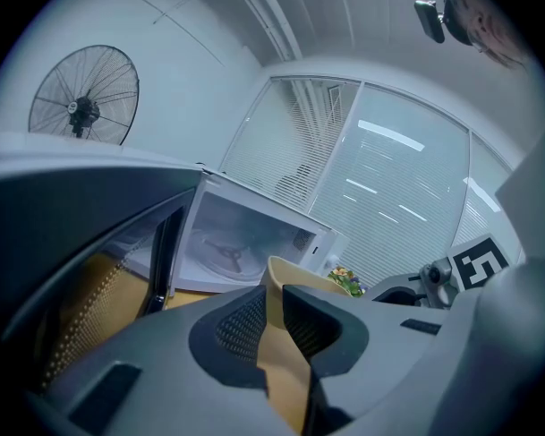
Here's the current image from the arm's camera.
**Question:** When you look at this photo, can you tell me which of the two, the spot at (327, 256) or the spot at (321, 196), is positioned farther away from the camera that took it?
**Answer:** the spot at (321, 196)

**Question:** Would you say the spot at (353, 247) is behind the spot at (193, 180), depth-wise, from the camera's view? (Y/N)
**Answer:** Y

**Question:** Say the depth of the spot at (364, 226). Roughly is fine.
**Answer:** 80 centimetres

